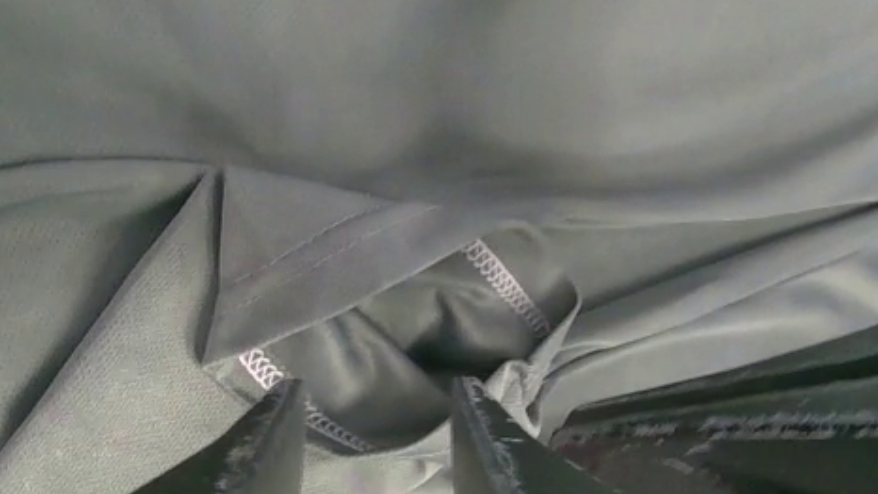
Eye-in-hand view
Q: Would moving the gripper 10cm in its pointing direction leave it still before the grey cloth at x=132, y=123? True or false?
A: false
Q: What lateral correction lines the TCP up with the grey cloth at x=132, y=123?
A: To be in line with the grey cloth at x=132, y=123, the fingertips should slide 5.3cm to the left.
